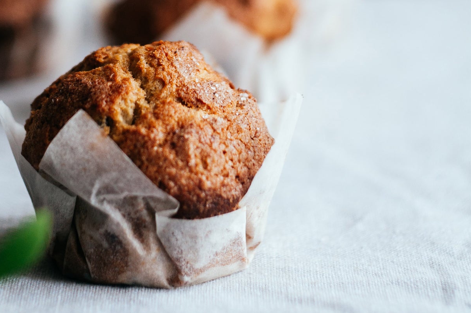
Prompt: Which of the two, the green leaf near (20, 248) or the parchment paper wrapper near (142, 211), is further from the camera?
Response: The parchment paper wrapper

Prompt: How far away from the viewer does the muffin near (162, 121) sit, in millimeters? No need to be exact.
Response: 318 mm

